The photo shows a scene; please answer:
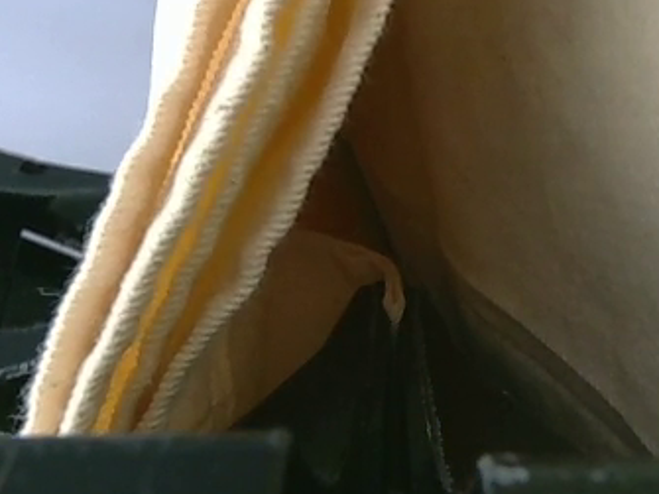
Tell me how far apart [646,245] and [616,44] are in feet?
0.080

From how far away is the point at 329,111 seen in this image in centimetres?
8.9

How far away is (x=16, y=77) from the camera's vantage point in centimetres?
79.1

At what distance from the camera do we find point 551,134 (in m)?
0.101

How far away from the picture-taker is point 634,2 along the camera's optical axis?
0.082m

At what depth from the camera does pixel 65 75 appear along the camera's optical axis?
0.804m

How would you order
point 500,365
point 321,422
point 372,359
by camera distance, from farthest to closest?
point 500,365 > point 372,359 > point 321,422

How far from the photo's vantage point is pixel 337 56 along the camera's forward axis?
0.089 m

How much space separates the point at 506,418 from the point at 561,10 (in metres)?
0.049

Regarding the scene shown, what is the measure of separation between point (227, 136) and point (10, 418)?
0.692 feet

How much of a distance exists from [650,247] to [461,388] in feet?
0.094

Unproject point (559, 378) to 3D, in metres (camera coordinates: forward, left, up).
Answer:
(0.114, -0.034, -0.020)

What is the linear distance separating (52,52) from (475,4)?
746 mm

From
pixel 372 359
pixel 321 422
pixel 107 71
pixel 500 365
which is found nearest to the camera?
pixel 321 422

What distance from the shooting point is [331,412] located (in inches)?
3.34

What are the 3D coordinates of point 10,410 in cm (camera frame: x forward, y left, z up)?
(25.9, 10.1, -5.2)

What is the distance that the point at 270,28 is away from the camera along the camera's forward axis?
3.15 inches

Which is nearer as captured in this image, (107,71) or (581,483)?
(581,483)

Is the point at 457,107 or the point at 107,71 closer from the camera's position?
the point at 457,107

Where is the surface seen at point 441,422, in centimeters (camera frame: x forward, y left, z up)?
(8.1, -1.2, -1.8)

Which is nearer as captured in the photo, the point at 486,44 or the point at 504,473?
the point at 504,473

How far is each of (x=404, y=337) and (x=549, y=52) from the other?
0.044m

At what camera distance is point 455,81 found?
11.9cm
